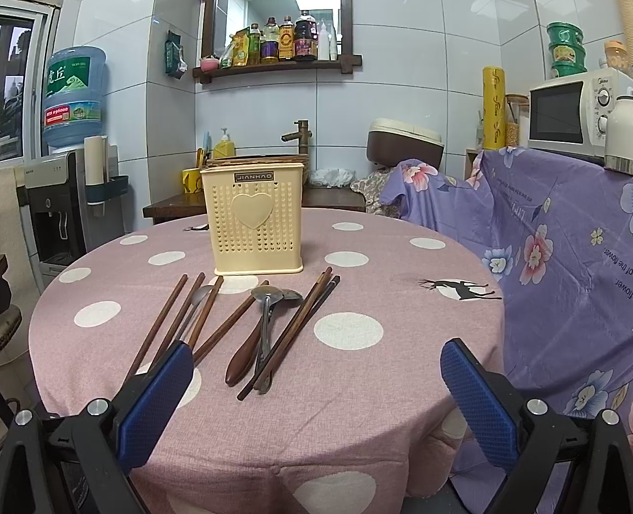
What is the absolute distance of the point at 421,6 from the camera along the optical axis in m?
1.00

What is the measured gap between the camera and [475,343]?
0.890ft

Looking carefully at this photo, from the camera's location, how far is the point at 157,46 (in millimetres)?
873

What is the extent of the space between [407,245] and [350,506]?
0.46m

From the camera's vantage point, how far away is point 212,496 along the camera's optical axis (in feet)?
0.51

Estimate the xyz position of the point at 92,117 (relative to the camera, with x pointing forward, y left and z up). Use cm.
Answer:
(82.5, 82.9, 51.5)

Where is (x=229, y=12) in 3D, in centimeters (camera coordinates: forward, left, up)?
(110.0, 42.4, 119.0)

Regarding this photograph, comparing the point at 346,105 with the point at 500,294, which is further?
the point at 346,105

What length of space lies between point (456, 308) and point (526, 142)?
0.93m

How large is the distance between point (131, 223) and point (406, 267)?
1098mm

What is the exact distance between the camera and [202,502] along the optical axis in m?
0.15

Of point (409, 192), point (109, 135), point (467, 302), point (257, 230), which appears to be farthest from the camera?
point (109, 135)

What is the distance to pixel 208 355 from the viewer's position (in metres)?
0.27

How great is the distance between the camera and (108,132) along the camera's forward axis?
0.95 meters

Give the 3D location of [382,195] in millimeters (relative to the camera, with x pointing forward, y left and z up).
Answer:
(870, -193, 179)

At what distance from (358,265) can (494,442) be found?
413 mm

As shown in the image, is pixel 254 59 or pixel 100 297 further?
pixel 254 59

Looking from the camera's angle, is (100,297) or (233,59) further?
(233,59)

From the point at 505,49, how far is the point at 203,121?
1489 mm

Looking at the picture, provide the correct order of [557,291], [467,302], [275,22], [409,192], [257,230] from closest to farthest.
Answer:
[467,302], [257,230], [557,291], [409,192], [275,22]

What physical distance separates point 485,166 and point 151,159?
128.5 centimetres

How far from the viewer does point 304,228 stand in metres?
0.68

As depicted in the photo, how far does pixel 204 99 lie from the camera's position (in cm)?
126.2
